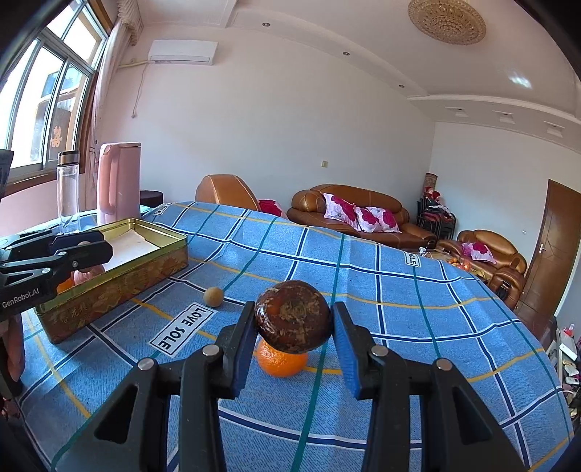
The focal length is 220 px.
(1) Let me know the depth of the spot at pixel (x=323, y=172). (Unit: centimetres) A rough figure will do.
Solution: 291 cm
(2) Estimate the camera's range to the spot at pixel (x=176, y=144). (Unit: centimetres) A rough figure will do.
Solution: 205 cm
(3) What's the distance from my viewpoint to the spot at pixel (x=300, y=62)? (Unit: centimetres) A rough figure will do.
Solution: 217 cm
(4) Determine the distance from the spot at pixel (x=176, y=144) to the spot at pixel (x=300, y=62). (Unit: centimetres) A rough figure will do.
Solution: 190 cm
